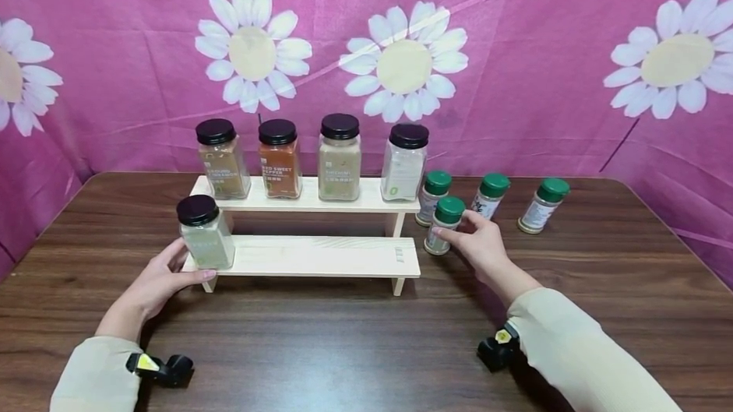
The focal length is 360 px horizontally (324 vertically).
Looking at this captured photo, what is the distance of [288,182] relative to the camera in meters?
0.43

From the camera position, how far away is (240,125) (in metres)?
0.58

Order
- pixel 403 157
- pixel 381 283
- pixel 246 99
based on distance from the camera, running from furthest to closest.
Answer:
pixel 246 99 → pixel 381 283 → pixel 403 157

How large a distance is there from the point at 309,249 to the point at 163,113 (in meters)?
0.39

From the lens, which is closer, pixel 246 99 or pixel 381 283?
pixel 381 283

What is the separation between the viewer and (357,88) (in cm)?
55.4

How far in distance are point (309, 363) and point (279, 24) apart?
493mm

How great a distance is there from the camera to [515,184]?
62.9 centimetres

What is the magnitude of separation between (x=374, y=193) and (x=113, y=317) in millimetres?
337

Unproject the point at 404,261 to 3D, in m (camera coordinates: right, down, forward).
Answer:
(0.047, 0.079, 0.466)

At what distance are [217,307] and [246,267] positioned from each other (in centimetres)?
7.3

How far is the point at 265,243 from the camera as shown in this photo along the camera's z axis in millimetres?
467

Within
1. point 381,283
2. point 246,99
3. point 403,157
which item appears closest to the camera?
point 403,157

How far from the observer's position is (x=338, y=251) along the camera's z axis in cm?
46.8

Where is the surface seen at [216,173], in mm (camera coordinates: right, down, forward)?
(-177, -43, 410)

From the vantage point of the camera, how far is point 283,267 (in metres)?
0.45

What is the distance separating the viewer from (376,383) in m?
0.40

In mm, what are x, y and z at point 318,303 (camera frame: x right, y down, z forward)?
(-63, 142, 468)

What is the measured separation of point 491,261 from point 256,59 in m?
0.45

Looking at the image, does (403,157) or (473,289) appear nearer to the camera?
(403,157)

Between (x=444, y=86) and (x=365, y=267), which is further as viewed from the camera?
(x=444, y=86)

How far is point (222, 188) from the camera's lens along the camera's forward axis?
0.42 m

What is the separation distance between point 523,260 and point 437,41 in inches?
14.64
